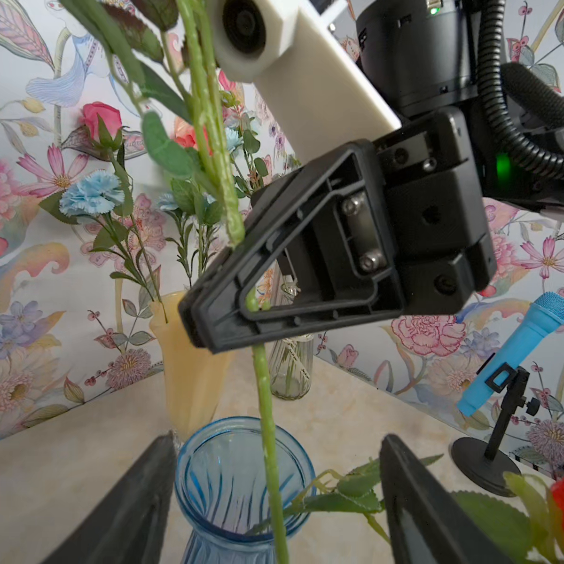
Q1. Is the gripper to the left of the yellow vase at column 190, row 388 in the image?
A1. no

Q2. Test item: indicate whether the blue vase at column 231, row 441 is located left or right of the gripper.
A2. Looks like left.

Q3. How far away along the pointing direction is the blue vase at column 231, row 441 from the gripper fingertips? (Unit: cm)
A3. Looks like 10.4 centimetres.

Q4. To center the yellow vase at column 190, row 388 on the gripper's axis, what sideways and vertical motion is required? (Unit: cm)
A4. It's 11.7 centimetres left and 22.9 centimetres down.

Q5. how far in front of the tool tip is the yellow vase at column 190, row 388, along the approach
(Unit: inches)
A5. About 9.8 inches along the axis.

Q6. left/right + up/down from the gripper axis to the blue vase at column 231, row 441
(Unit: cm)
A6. Move 3.7 centimetres left and 13.4 centimetres down.

